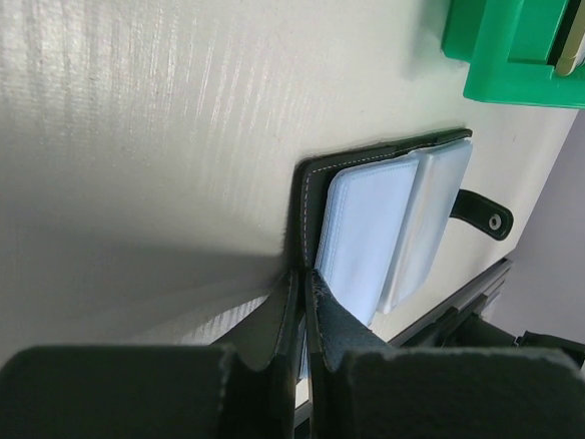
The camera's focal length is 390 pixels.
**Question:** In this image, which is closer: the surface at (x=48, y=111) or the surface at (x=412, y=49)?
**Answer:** The surface at (x=48, y=111).

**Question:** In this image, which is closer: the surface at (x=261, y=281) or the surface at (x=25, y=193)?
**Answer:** The surface at (x=25, y=193).

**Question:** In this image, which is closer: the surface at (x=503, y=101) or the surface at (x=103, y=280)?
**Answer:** The surface at (x=103, y=280).

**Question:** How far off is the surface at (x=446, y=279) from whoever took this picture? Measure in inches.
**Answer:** 14.5 inches.

